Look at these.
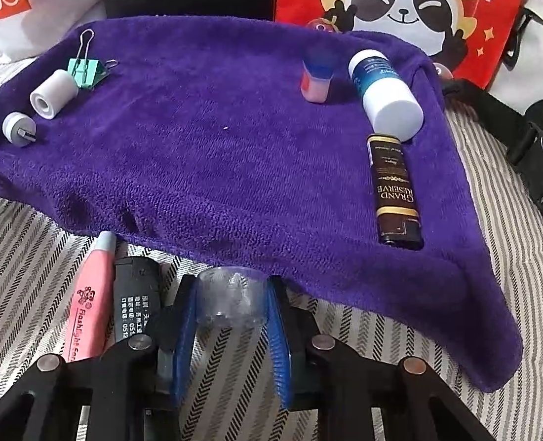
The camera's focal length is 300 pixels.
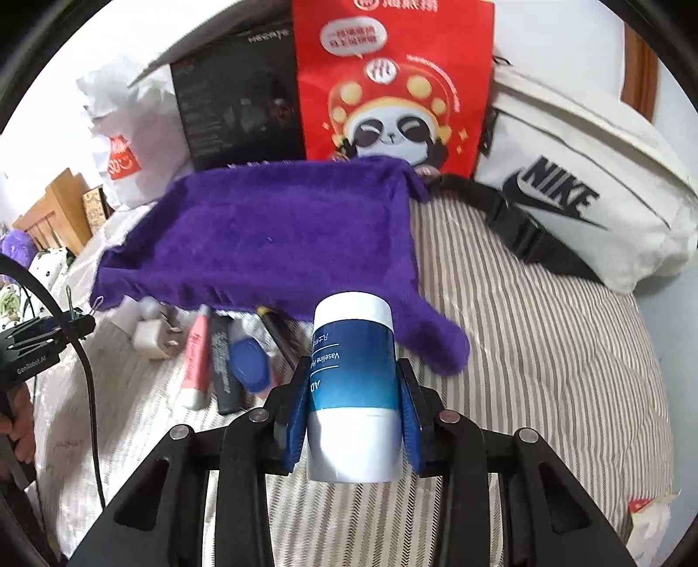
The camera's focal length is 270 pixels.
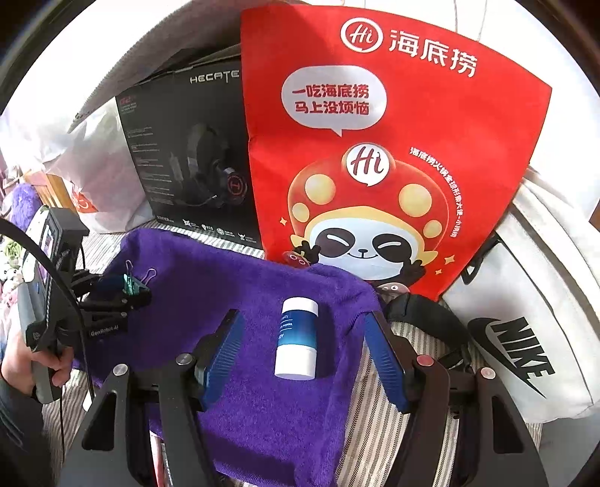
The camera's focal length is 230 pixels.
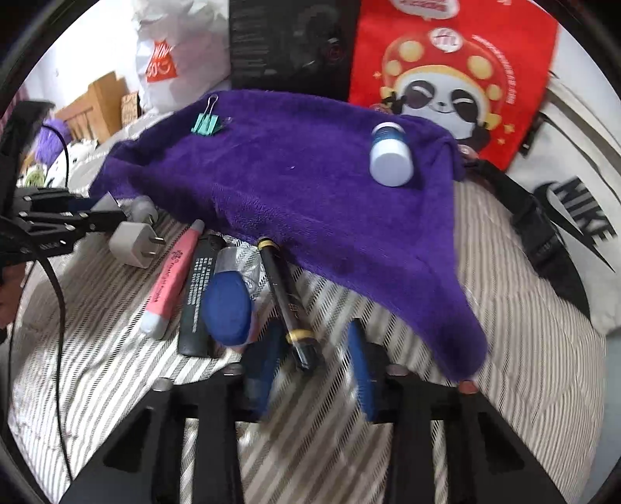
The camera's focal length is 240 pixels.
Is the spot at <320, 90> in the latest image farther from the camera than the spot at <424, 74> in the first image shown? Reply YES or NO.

YES

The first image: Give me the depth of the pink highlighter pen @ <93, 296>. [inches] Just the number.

4.2

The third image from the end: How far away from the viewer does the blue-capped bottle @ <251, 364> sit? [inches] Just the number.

5.7

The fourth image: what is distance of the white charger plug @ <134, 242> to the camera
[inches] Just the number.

5.0

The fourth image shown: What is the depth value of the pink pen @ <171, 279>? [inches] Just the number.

5.0

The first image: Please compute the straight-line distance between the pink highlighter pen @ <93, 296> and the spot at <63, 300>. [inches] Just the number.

1.0

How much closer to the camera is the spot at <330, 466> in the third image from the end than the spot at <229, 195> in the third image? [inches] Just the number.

6.7

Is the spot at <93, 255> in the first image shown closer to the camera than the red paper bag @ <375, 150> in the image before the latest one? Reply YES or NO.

YES

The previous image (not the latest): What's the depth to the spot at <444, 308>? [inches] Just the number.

8.7

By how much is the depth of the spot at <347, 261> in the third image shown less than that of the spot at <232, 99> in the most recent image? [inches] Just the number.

1.5

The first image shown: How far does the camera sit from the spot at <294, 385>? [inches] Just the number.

2.7

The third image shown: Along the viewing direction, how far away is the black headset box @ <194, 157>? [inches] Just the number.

8.6

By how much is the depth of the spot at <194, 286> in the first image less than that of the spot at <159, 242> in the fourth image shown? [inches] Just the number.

1.5

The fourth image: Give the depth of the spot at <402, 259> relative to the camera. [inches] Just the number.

4.4

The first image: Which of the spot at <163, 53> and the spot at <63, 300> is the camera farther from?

spot at <163, 53>

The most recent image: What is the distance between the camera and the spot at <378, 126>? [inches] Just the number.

8.3

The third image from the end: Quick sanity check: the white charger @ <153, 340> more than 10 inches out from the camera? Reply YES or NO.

NO

